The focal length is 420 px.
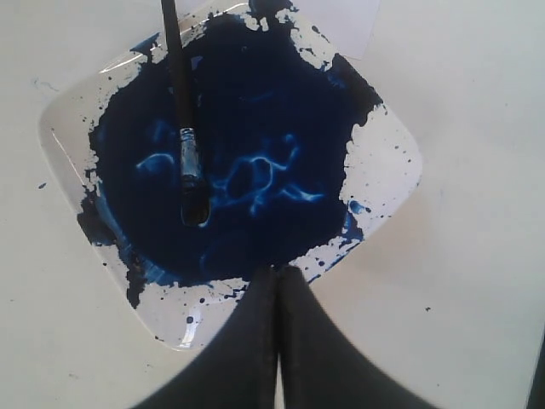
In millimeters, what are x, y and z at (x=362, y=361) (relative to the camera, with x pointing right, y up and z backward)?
(16, -30, -73)

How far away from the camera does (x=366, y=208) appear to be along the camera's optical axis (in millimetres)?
309

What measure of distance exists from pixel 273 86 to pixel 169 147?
0.327ft

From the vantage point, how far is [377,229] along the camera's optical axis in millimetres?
315

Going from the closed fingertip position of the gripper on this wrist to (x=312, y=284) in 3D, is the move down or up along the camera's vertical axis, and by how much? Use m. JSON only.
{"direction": "down", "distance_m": 0.039}

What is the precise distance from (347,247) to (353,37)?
185 millimetres

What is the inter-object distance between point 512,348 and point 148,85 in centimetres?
33.6

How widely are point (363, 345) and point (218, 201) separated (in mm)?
147

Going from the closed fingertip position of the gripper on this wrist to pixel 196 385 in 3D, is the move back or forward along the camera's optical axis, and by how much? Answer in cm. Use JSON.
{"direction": "back", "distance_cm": 5.5}

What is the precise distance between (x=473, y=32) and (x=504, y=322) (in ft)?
0.773

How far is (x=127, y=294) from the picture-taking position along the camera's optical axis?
0.966ft

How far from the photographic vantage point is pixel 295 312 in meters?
0.090

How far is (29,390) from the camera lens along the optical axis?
29.4 cm

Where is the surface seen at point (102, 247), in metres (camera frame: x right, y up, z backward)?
(-0.123, -0.045, -0.308)

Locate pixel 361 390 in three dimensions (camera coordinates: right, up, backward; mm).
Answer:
(13, -30, -63)

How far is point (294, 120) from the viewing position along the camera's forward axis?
13.34 inches

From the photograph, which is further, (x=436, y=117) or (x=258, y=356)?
(x=436, y=117)

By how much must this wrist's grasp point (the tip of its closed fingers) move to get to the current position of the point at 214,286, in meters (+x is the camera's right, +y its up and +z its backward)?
(-0.043, -0.041, -0.184)

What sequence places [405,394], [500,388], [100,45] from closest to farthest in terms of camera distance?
[405,394] → [500,388] → [100,45]

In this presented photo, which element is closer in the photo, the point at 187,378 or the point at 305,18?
the point at 187,378

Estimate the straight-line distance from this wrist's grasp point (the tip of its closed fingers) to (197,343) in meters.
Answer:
0.183

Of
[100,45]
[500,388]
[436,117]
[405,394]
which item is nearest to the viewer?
[405,394]

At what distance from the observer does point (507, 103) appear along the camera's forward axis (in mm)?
340

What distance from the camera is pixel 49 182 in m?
0.342

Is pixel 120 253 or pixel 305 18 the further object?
pixel 305 18

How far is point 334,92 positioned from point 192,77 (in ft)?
0.390

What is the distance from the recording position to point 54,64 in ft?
1.231
